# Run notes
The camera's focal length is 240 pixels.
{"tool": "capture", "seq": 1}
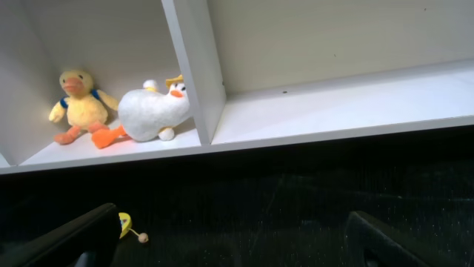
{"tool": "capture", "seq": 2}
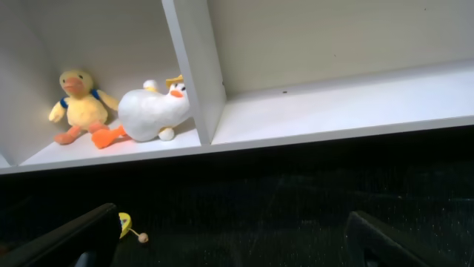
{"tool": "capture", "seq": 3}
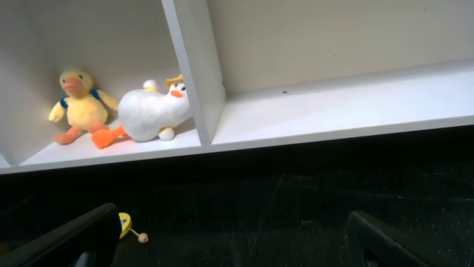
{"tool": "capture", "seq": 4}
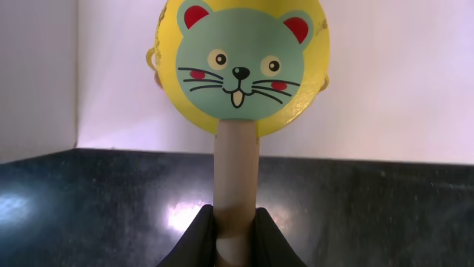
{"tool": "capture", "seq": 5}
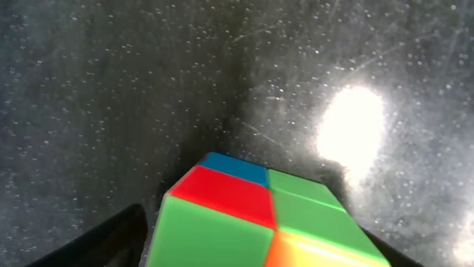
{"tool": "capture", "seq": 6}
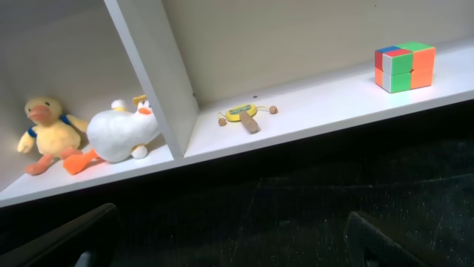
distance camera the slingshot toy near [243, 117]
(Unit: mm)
Roughly 362mm.
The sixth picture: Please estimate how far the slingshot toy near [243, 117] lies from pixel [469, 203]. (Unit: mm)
Roughly 277mm.
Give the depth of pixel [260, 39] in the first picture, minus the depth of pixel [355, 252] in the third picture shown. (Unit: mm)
354mm.
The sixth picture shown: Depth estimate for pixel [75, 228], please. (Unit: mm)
Roughly 75mm.
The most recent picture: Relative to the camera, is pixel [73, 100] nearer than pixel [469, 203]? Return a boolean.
False
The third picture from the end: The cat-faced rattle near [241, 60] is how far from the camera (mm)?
Roughly 75mm.
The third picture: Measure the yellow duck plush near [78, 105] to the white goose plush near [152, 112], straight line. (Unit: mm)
Roughly 181mm.
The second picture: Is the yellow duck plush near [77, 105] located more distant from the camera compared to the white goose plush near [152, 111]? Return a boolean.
True
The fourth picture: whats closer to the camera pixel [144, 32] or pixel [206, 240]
Pixel [206, 240].
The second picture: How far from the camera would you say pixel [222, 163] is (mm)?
Roughly 430mm.
